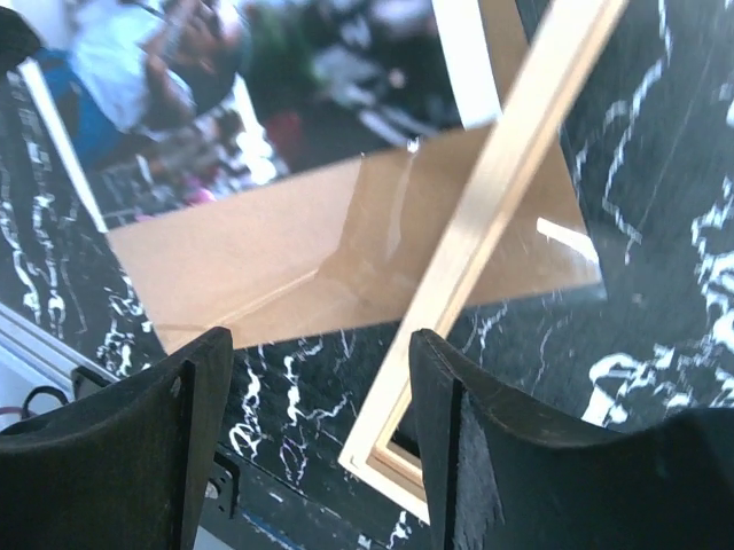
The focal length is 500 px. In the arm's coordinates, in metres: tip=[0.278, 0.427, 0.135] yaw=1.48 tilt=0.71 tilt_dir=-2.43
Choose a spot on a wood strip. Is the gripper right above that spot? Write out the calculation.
Wood strip: pixel (577, 25)
Going straight down, the gripper lands at: (443, 241)
Gap right in the image ≈ 0.047 m
Gap up in the image ≈ 0.089 m
Image right, in the arm's axes = (cos(yaw), sin(yaw)) = (cos(1.48), sin(1.48)) = (0.091, 0.996)
Image up, in the arm's axes = (-sin(yaw), cos(yaw)) = (-0.996, 0.091)
Move = gap right · image right + gap up · image up = 0.047 · (0.091, 0.996) + 0.089 · (-0.996, 0.091) = (-0.084, 0.055) m
New position = tip + move = (0.278, 0.427) + (-0.084, 0.055) = (0.194, 0.482) m
Distance to move = √((-0.084)² + 0.055²) = 0.100 m
Lined up (within 0.02 m)? 0.100 ≥ 0.02, so no
